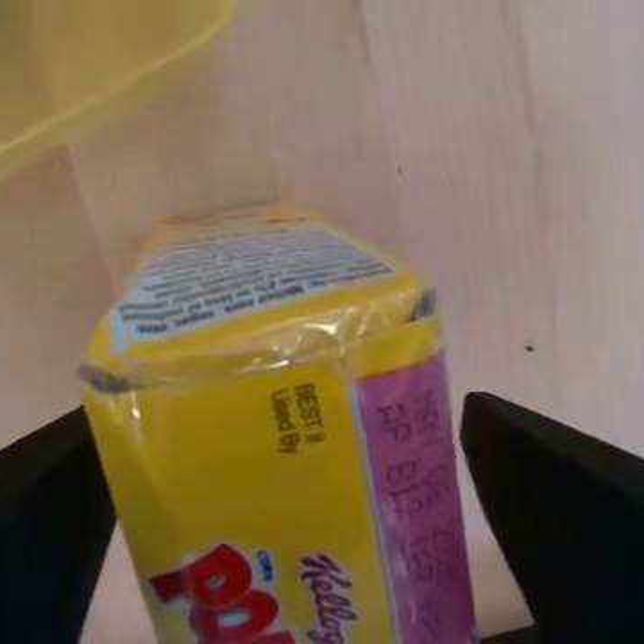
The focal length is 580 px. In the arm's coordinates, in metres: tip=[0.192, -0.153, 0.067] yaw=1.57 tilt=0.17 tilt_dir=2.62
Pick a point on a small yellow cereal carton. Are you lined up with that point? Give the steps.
Small yellow cereal carton: at (271, 446)
Going straight down, the gripper lands at: (306, 418)
Gap right in the image ≈ -0.012 m
Gap up in the image ≈ 0.014 m (as if seen from straight overhead; perspective puts the point's pixel below the landing spot)
Image right, in the arm's axes = (cos(yaw), sin(yaw)) = (cos(1.57), sin(1.57)) = (0.001, 1.000)
Image up, in the arm's axes = (-sin(yaw), cos(yaw)) = (-1.000, 0.001)
Move = gap right * image right + gap up * image up = -0.012 * (0.001, 1.000) + 0.014 * (-1.000, 0.001) = (-0.014, -0.012) m
Goal = tip + move = (0.192, -0.153) + (-0.014, -0.012) = (0.178, -0.165) m
Distance to move = sqrt((-0.014)^2 + (-0.012)^2) = 0.018 m
Lined up (within 0.02 m)? 0.018 < 0.02, so yes
